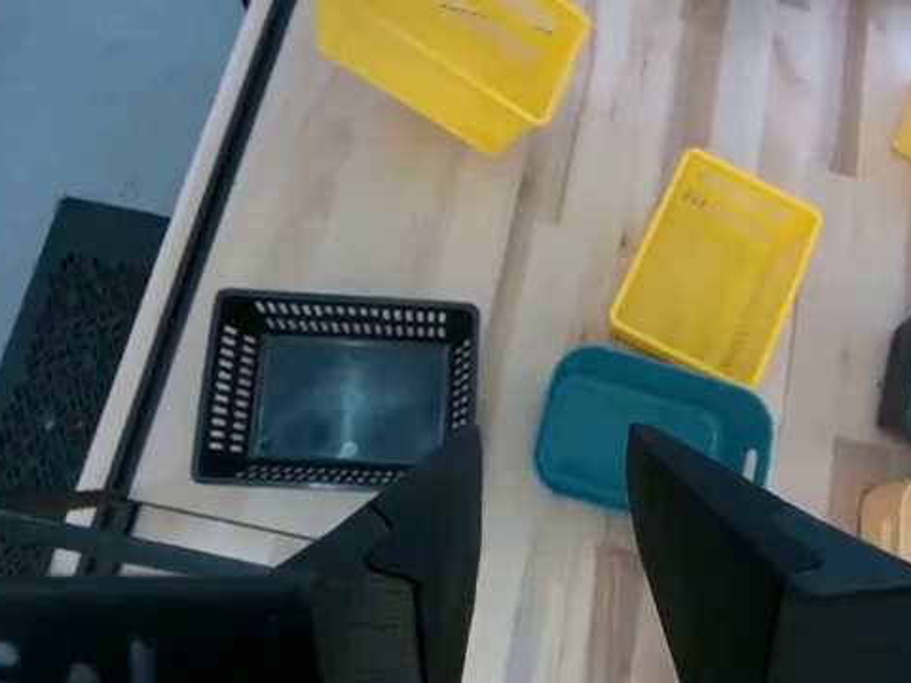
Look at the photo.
closer to fingertips, the black basket at pixel x=342, y=372 vs the yellow basket at pixel x=722, y=258: The black basket.
